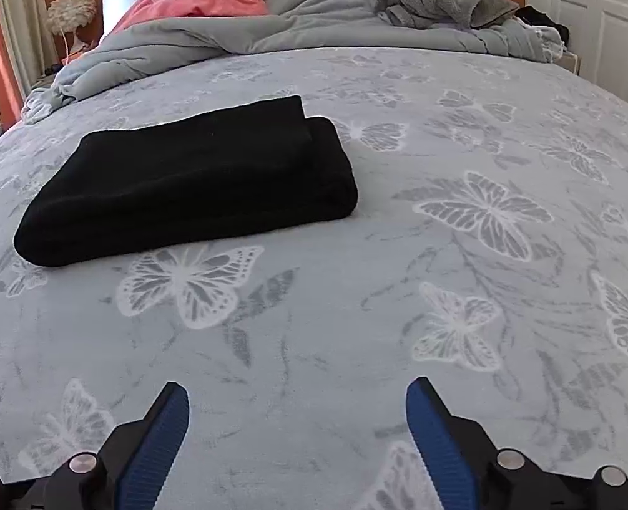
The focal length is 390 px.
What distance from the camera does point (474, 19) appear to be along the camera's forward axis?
3.158ft

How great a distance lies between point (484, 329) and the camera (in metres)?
0.227

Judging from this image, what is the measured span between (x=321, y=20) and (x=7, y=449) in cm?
125.5

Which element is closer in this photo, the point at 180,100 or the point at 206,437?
the point at 206,437

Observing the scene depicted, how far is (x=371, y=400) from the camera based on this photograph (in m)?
0.196

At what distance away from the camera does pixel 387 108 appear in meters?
0.539

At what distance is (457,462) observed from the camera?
74 millimetres

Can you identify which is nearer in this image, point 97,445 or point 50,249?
point 97,445

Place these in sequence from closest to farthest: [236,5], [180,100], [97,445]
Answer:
[97,445], [180,100], [236,5]

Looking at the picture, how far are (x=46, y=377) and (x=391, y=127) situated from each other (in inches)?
18.38

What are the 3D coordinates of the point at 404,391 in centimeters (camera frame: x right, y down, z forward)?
(5.0, 7.4, 19.8)

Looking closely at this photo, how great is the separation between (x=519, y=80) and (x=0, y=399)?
105.8 cm

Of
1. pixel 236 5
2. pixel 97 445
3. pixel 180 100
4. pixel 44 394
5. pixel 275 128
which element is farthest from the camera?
pixel 236 5

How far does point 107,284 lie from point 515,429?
302mm

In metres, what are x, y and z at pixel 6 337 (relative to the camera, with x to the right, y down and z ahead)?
(-0.247, 0.062, 0.232)

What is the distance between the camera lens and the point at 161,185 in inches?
11.29

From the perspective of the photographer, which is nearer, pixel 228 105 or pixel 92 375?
pixel 92 375

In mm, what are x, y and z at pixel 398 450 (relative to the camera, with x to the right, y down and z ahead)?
(44, 98, 173)

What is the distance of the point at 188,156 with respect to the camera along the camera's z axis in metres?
0.324

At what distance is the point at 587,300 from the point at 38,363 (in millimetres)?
411

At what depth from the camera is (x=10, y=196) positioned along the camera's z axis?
1.394 feet

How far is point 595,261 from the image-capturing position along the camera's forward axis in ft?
0.895

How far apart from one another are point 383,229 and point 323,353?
129mm
